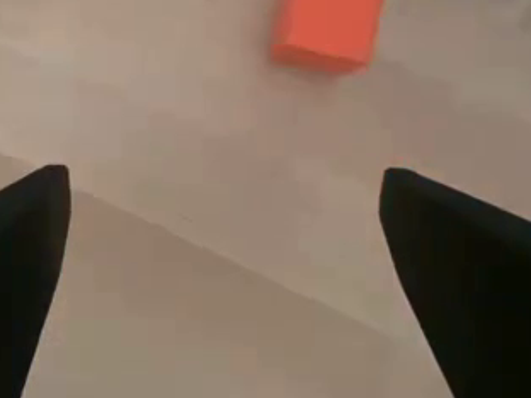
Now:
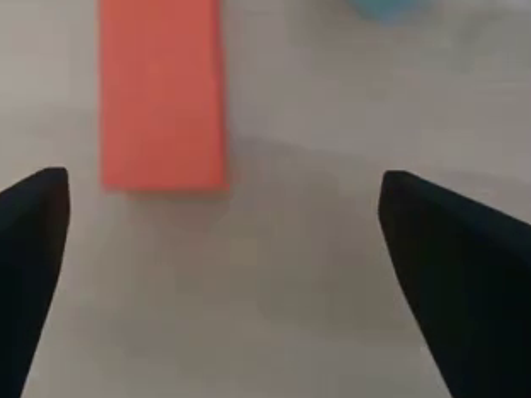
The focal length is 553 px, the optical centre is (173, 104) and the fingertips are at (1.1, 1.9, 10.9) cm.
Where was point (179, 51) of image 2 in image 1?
out of view
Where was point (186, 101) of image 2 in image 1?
[353, 3]
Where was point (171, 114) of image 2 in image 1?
[339, 9]
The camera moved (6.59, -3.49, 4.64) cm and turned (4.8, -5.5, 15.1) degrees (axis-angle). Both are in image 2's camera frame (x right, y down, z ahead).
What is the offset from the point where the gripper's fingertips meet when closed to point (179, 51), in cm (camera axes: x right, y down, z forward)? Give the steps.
Same point in image 1: out of view, so can't triangulate
Estimated depth ≈ 13.8 cm
Right of the camera = (x − centre x) × depth ÷ focal length = (179 − 173) × 13.8 ÷ 553 = 0.1 cm
Down from the camera = (y − centre y) × depth ÷ focal length = (51 − 104) × 13.8 ÷ 553 = -1.3 cm
Offset = (right, down, depth) − fingertips = (0.1, -1.3, 13.8) − (1.1, 1.9, 10.9) = (-1.0, -3.2, 2.9) cm
Would closing now pinch that exact spot? no
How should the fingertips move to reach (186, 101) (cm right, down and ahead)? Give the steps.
Same point in image 1: (353, 3)
Lens distortion: small
Corrected for the turn = (353, 3) rotated by (-4.8, 5.5, -15.1) degrees = (382, -4)
Parallax in x = 382 − 186 = 196 px
Pixels from centre = 382 − 173 = 209 px
Depth = (focal length × move right − pixels from centre × move ahead) ÷ parallax = (553 × 6.59 − 209 × 4.64) ÷ 196 = (3644.27 − 969.76) ÷ 196 = 2674.51 ÷ 196 = 13.6 cm
Right of the camera = (x − centre x) × depth ÷ focal length = (186 − 173) × 13.6 ÷ 553 = 0.3 cm
Down from the camera = (y − centre y) × depth ÷ focal length = (101 − 104) × 13.6 ÷ 553 = -0.1 cm
Offset = (right, down, depth) − fingertips = (0.3, -0.1, 13.6) − (1.1, 1.9, 10.9) = (-0.8, -2.0, 2.7) cm
Would closing now pinch that exact spot? no
